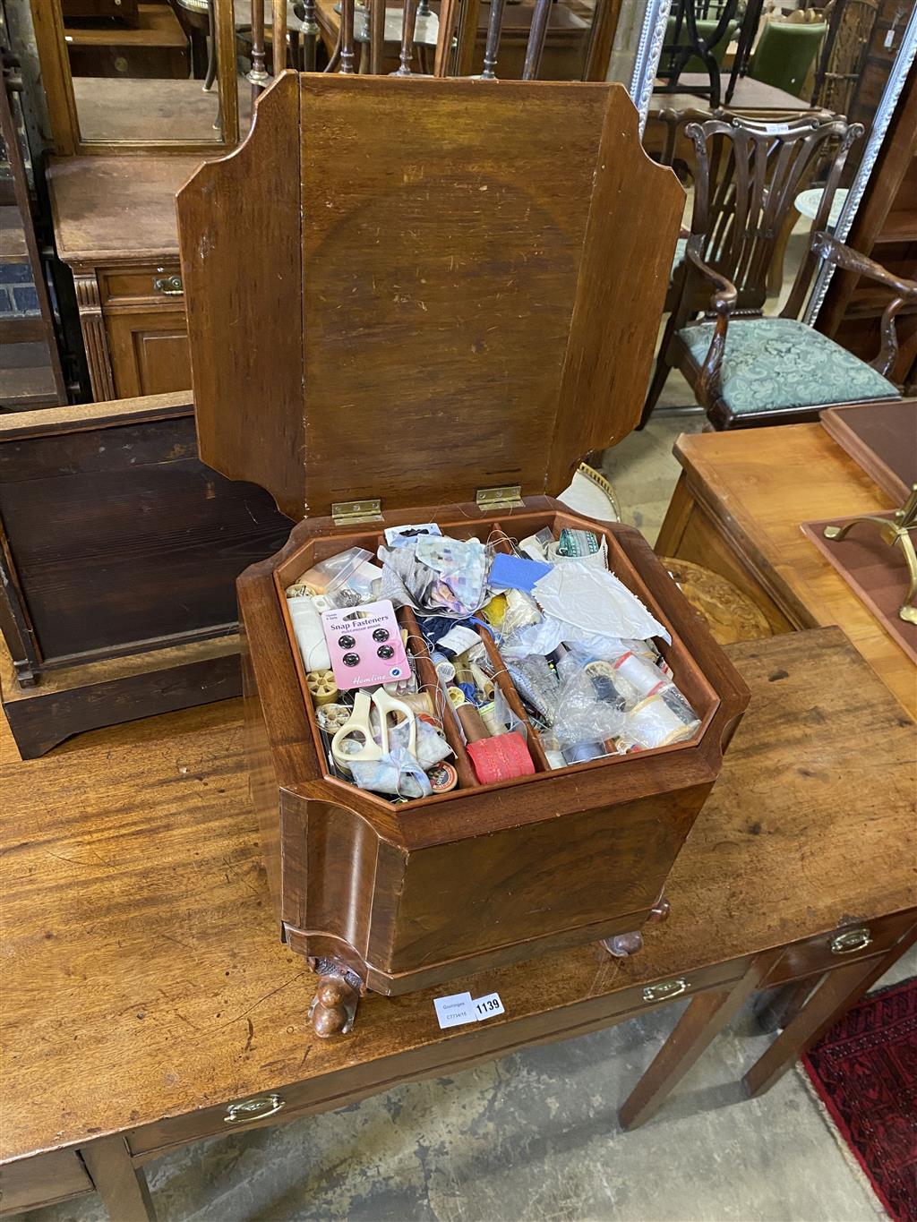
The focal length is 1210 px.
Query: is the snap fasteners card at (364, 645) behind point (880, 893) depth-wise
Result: no
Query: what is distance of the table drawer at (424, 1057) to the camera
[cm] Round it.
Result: I'd say 116 cm.
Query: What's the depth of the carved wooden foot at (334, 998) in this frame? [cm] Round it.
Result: Estimated at 108 cm.
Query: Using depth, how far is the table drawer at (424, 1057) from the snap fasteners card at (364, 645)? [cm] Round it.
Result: Around 41 cm, point to point.
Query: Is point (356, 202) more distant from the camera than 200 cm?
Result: no
